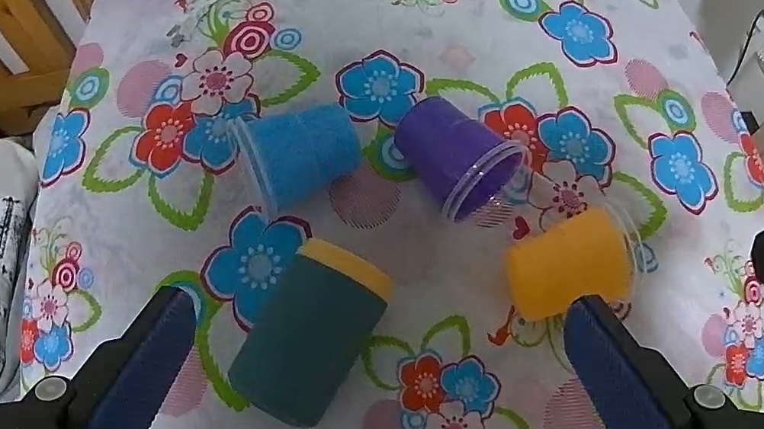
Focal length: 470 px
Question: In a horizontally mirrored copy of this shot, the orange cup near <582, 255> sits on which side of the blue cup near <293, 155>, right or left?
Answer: Left.

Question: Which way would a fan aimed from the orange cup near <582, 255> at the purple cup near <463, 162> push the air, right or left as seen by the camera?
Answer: Left.

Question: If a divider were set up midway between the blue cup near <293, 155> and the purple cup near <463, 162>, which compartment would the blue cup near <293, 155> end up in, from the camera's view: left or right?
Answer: Left.

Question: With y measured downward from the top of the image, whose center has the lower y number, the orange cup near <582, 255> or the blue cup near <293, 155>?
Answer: The blue cup.

